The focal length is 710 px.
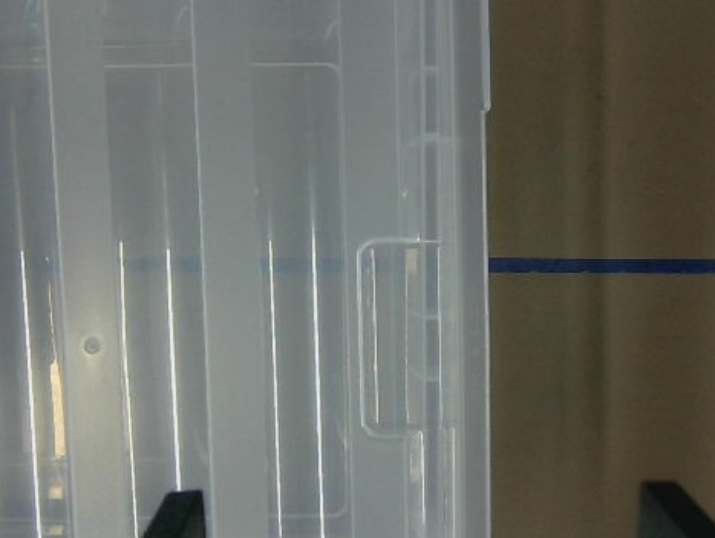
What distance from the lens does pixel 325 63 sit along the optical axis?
41.0 cm

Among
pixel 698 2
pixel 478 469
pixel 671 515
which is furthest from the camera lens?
pixel 698 2

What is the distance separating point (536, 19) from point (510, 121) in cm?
6.9

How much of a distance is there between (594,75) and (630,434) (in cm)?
24.7

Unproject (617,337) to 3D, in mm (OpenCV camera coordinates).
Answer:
(179, 47, 490)

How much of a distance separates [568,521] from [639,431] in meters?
0.08

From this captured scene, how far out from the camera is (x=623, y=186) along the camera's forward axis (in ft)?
1.57

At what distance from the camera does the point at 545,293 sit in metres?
0.49

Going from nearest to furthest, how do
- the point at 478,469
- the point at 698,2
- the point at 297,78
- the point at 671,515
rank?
the point at 671,515, the point at 478,469, the point at 297,78, the point at 698,2

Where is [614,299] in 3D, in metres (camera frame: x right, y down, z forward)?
(0.176, 0.021, 0.487)

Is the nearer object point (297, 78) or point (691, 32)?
point (297, 78)

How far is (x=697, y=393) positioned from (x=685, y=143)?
6.79 inches

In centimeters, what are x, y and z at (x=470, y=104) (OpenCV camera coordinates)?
(4.7, -6.8, 29.2)

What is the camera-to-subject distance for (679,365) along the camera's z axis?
1.616 feet

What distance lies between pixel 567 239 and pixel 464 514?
0.751 ft

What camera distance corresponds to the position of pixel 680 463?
0.50 meters

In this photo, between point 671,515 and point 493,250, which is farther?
point 493,250

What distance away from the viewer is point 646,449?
49.9cm

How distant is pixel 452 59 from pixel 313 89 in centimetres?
13.8

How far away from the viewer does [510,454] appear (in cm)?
49.9

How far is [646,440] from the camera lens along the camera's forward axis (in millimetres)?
498

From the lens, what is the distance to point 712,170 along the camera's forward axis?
1.569ft

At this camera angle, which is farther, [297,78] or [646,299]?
[646,299]
